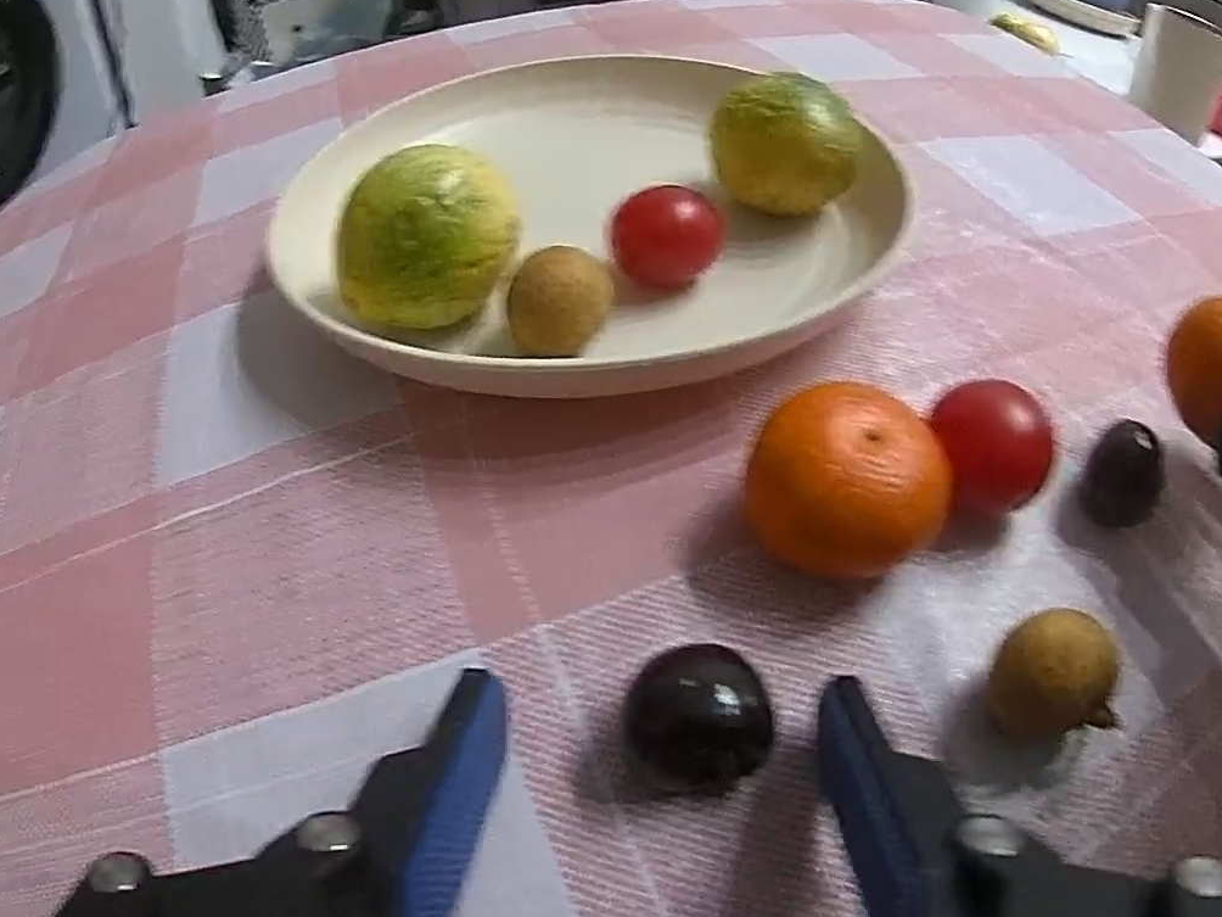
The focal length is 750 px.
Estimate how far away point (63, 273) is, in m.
0.236
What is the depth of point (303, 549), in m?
0.153
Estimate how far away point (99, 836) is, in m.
0.108
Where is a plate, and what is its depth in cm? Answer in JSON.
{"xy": [587, 129], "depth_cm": 26.4}
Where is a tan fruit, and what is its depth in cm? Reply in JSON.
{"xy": [559, 294], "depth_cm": 16.7}
